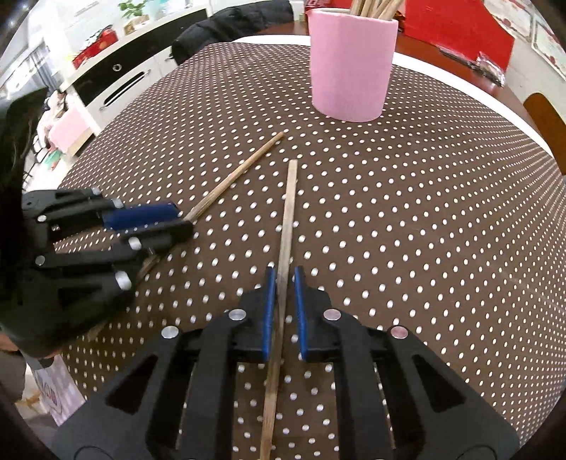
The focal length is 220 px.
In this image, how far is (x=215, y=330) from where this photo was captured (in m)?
0.069

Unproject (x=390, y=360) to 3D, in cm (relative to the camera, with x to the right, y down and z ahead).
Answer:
(3.7, 4.9, 5.8)

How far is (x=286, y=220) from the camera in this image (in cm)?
15.3

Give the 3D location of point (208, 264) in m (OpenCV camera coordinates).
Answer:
(-0.054, 0.031, 0.147)

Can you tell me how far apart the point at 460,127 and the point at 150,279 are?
0.375m

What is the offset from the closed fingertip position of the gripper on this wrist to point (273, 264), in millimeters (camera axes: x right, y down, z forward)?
(-8, -7, 12)

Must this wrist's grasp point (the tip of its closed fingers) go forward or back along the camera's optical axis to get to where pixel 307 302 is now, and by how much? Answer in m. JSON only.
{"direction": "back", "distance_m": 0.038}

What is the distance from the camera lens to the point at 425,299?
12.0cm

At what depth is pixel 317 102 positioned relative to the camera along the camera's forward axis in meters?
0.206

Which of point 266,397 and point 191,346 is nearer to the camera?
point 191,346

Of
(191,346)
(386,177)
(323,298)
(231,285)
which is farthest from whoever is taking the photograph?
(386,177)

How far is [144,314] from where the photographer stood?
0.132 meters

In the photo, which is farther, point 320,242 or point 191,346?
point 320,242

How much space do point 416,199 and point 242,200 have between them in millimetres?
143

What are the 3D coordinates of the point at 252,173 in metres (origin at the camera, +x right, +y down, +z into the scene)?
(-0.027, -0.039, 0.181)

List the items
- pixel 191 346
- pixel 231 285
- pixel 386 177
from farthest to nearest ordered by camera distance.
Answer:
pixel 386 177
pixel 231 285
pixel 191 346

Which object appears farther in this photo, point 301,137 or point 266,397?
point 301,137

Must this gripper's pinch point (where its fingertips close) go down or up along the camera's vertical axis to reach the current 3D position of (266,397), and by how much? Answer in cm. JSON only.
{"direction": "down", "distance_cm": 6.9}

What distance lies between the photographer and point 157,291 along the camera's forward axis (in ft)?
0.461

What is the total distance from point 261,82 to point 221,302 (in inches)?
10.95

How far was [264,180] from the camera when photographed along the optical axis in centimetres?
17.6

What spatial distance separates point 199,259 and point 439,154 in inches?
9.57

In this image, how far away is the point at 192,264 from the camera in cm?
14.8

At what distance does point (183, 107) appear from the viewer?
0.842 feet

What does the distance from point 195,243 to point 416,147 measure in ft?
0.719

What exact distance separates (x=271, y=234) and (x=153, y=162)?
6.55 inches

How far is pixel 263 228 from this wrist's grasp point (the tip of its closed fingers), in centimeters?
4.3
